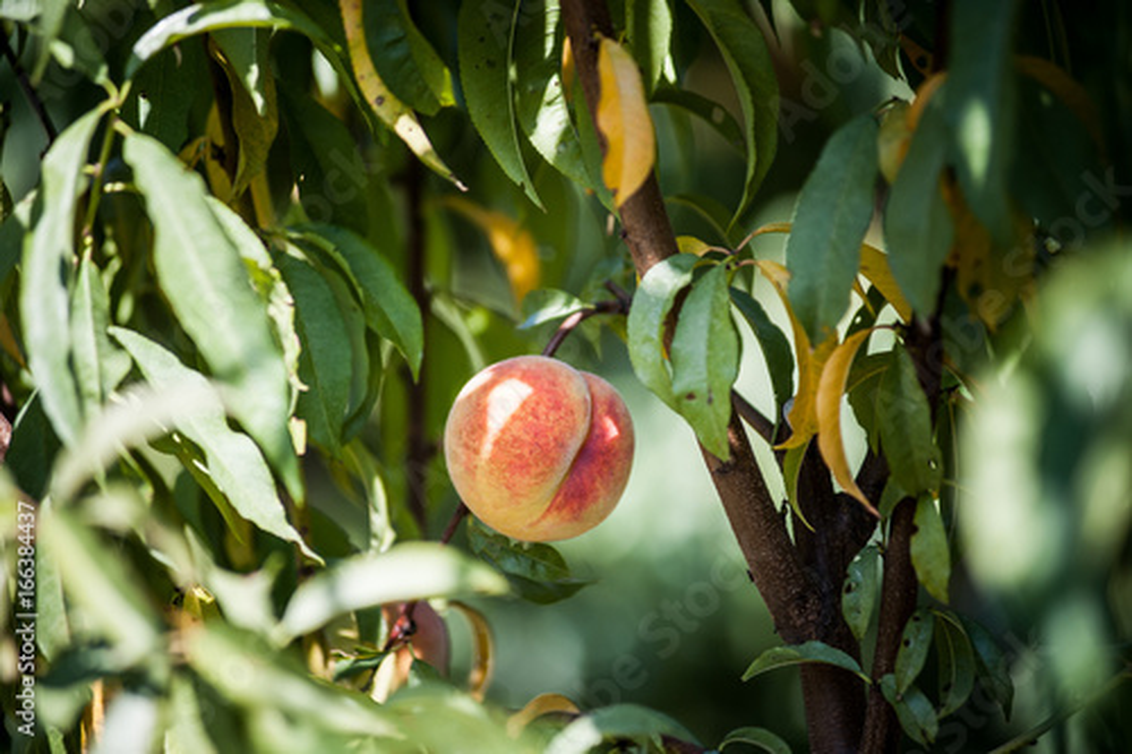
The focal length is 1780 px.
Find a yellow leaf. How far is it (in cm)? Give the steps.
Pixel: (836, 415)
Edges: (836, 347), (847, 492)
Size in the image = sqrt((847 - 836)^2 + (492 - 347)^2) = 145 px
Real size ≈ 5.4 cm
Depth = focal length * real size / size in the image = 1780 * 5.4 / 145 = 66.3 cm
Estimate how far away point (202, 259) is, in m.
0.60
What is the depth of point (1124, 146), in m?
0.59
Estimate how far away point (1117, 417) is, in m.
0.53
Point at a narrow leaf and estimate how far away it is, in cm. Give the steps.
Pixel: (216, 302)
Edges: (139, 134), (297, 497)
Size in the image = sqrt((297 - 139)^2 + (497 - 134)^2) = 396 px
Real size ≈ 13.4 cm
Depth = focal length * real size / size in the image = 1780 * 13.4 / 396 = 60.2 cm
